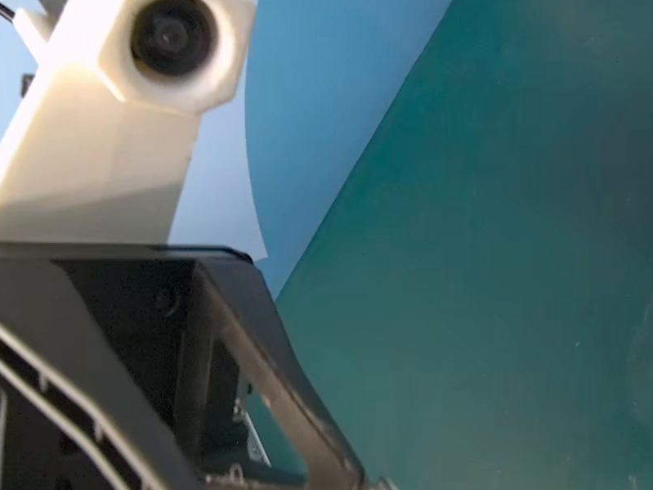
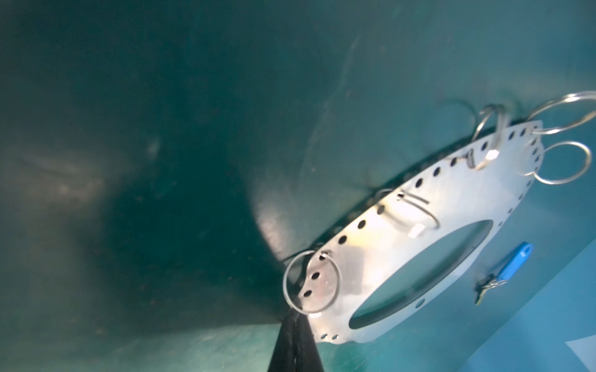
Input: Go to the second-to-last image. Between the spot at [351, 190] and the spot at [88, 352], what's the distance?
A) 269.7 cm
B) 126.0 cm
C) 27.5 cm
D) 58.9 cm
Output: D
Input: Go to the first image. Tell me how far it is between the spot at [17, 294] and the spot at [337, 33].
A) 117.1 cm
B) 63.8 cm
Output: B
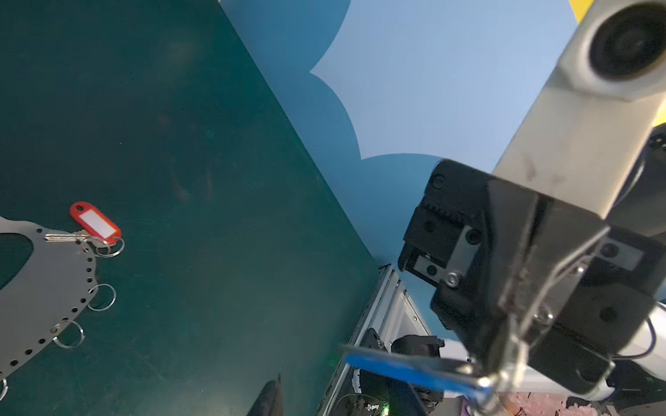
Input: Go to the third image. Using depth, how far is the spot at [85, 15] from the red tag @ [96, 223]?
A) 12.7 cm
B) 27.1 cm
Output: B
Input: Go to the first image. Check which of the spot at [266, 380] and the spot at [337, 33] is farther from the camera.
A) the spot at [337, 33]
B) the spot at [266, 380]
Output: A
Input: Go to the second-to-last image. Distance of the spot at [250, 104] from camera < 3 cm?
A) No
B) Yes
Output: A
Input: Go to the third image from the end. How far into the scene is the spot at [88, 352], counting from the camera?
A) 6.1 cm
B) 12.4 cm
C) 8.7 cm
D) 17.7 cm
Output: B
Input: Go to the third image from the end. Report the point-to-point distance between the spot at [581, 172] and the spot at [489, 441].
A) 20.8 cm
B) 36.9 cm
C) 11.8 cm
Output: A
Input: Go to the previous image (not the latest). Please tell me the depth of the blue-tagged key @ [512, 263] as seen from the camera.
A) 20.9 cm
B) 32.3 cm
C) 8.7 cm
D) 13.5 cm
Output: A
